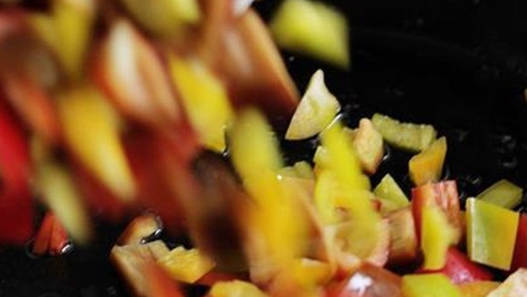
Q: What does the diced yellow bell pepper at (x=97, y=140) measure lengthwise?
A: 2.3 centimetres
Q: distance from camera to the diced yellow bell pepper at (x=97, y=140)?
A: 37.5 centimetres
